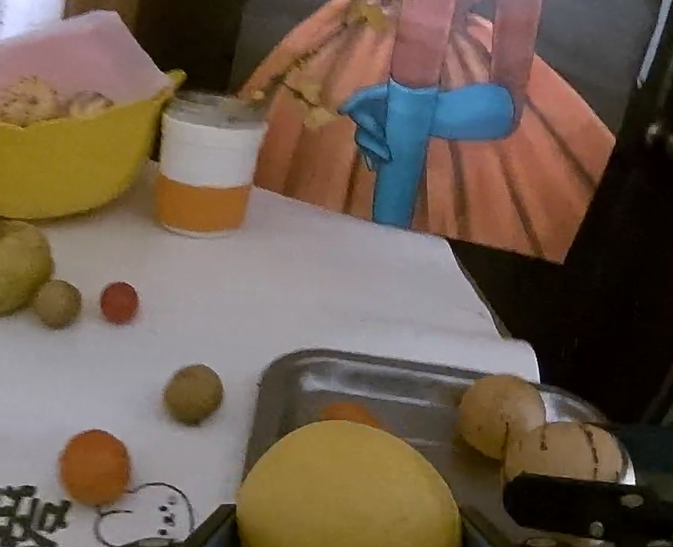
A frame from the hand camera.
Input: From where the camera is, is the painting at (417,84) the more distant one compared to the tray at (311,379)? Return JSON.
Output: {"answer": true}
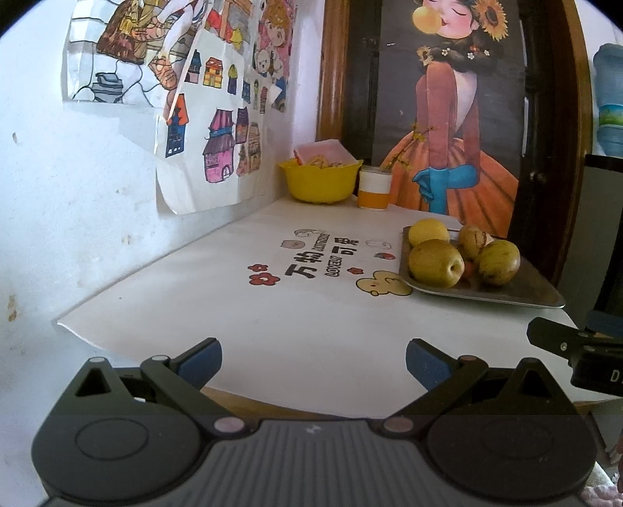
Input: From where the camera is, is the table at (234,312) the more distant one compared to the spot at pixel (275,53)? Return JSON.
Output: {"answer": false}
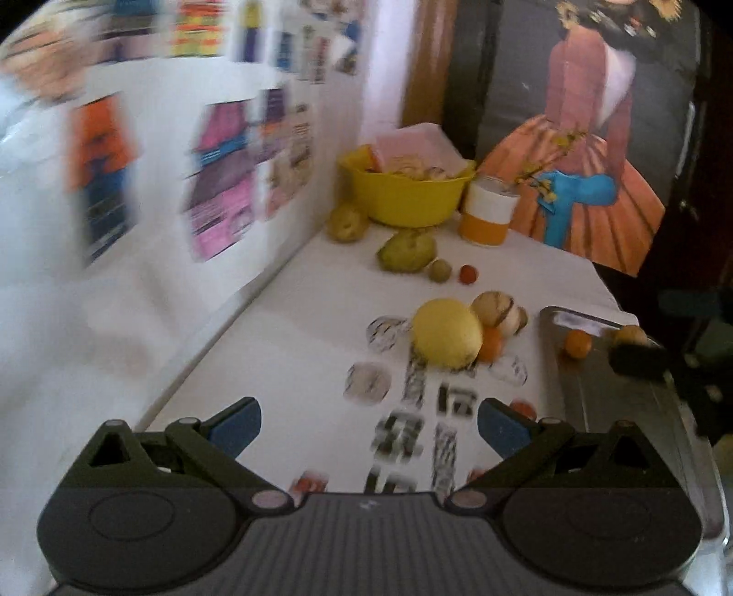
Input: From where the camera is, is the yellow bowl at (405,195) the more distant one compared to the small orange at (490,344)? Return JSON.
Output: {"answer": true}
